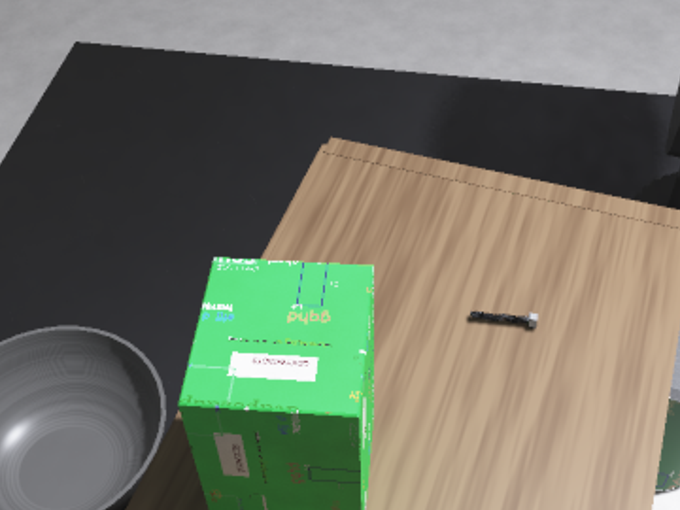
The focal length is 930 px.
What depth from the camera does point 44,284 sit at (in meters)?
0.75

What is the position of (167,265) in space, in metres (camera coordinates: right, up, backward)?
(-0.142, -0.009, -0.764)

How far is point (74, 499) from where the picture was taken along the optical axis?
61.9 cm

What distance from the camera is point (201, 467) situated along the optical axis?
38.3 cm

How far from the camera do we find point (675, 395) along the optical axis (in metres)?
0.52

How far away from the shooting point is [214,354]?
362 millimetres

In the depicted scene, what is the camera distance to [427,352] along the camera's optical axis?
19.98 inches

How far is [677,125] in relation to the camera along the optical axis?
24.78 inches

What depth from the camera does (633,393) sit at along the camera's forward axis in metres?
0.49

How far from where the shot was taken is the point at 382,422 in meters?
0.48
